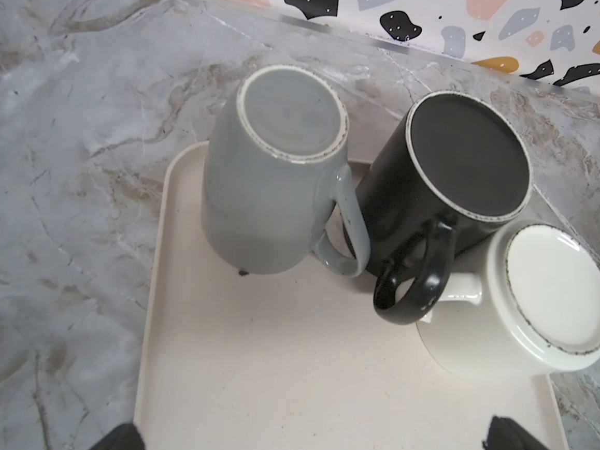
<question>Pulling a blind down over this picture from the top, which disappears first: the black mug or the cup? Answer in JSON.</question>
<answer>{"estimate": "the black mug"}</answer>
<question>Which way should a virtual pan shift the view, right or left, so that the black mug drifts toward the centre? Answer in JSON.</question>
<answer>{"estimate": "right"}</answer>
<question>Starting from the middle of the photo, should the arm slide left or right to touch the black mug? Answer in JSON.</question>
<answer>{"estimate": "right"}</answer>
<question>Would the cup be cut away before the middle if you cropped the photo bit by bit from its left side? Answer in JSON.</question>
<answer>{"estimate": "no"}</answer>
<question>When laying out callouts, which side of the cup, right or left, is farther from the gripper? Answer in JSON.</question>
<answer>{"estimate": "right"}</answer>
